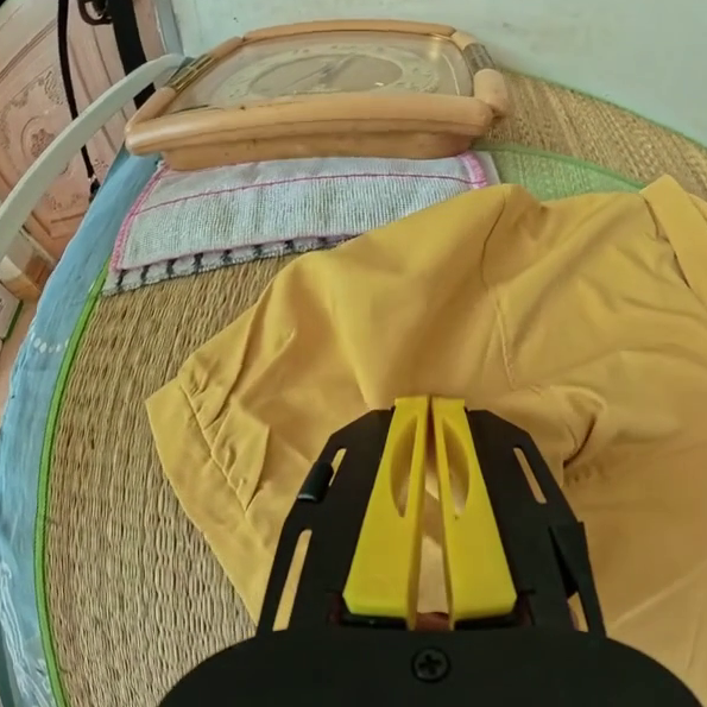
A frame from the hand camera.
The straight-line distance between the surface at (216, 582) and the surface at (254, 231) is 26 centimetres.
Along the optical axis, the surface at (254, 231) is offset behind the surface at (536, 353) by 6 centimetres.
In this image, the depth of the surface at (161, 444) is roughly 22 centimetres.
From the viewpoint of this photo, the surface at (216, 582) is 18 centimetres away.
A straight line from the surface at (229, 623) to the surface at (161, 444) would be 13 centimetres long.
The depth of the surface at (229, 623) is 17 centimetres.
Along the camera's viewing axis, the surface at (662, 193) is 26 centimetres out.
